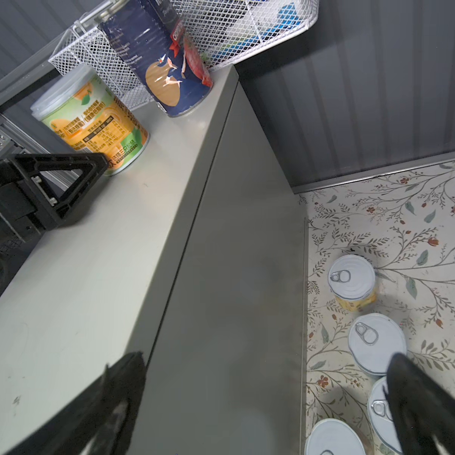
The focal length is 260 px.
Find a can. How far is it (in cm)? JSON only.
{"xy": [143, 27], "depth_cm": 24.9}
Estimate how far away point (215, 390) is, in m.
0.214
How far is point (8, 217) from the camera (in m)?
0.217
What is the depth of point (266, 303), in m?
0.331
